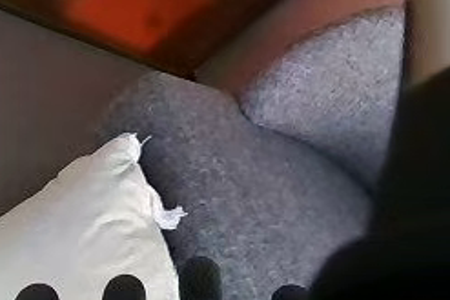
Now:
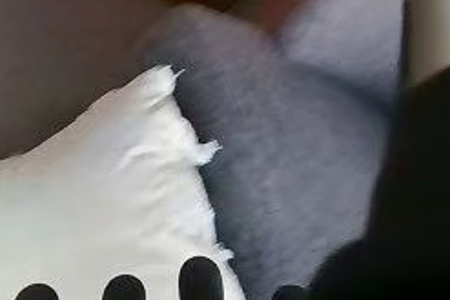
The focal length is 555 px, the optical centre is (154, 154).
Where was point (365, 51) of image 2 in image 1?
[325, 114]
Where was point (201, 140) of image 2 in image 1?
[167, 207]
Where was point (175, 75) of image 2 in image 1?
[141, 142]
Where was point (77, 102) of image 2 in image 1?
[48, 163]
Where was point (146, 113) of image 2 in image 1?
[115, 180]
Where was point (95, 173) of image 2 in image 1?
[61, 243]
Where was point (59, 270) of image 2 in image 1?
out of view
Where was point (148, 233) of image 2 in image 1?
out of view
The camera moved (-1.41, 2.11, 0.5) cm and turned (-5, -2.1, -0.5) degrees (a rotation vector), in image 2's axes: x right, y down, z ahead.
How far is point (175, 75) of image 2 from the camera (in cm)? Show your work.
In image 1: (141, 142)
Lens distortion: small
Without the rotation = (141, 142) rotated by (5, 2.1, 0.5) degrees = (162, 93)
Disparity in y = 93 - 75 = 18 px
Pixels from centre = 93 - 154 = -61 px
Depth = (focal length · move down - pixels from centre · move ahead) / disparity = (555 · 2.11 - (-61) · 0.5) / 18 = (1171.05 - (-30.5)) / 18 = 1201.55 / 18 = 66.8 cm
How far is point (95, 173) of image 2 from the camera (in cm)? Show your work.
In image 1: (61, 243)
Lens distortion: small
Without the rotation = (61, 243) rotated by (5, 2.1, 0.5) degrees = (82, 193)
Disparity in y = 193 - 173 = 20 px
Pixels from centre = 193 - 154 = 39 px
Depth = (focal length · move down - pixels from centre · move ahead) / disparity = (555 · 2.11 - 39 · 0.5) / 20 = (1171.05 - 19.5) / 20 = 1151.55 / 20 = 57.6 cm
